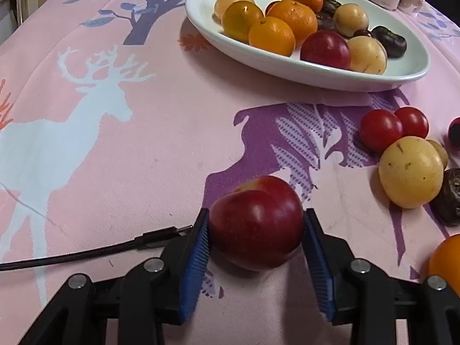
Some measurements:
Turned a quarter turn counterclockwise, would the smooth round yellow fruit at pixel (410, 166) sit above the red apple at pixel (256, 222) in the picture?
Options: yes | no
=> yes
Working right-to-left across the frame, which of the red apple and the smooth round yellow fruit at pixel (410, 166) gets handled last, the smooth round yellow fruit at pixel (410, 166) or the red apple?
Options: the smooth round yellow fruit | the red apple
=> the red apple
